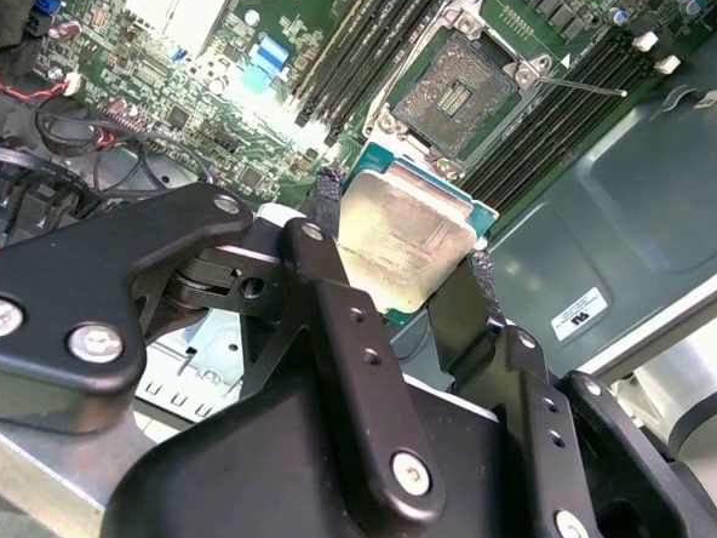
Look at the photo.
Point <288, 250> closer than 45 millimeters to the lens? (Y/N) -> N
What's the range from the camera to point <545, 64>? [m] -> ~0.280 meters
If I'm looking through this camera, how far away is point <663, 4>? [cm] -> ~26.1 centimeters
